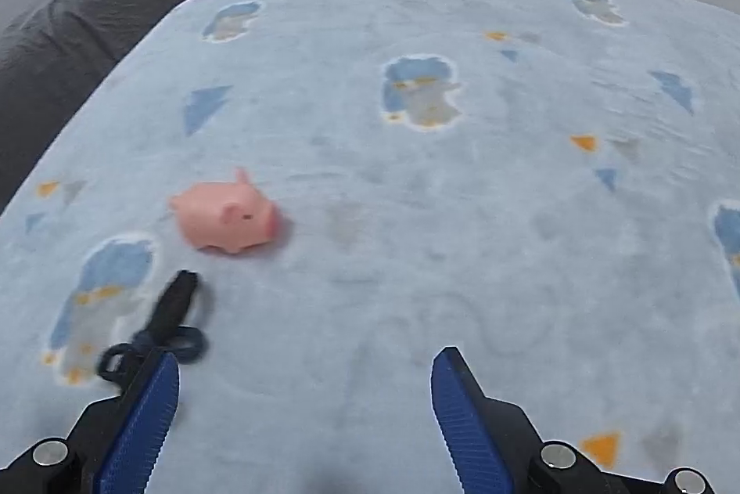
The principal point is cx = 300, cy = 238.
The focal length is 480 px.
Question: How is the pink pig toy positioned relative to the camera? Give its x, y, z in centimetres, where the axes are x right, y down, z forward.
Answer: -3.5, -1.3, 21.3

